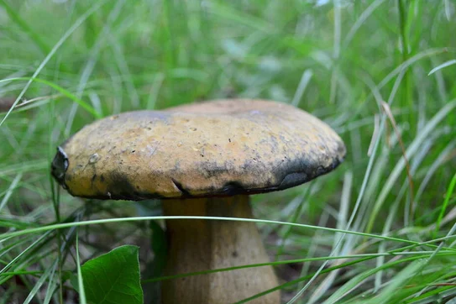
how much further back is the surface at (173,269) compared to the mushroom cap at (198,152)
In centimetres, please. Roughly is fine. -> 5
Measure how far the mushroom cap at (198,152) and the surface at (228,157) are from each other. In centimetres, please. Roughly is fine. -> 1
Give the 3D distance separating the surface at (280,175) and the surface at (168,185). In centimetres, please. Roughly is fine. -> 4
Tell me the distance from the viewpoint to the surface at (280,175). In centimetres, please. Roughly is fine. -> 21
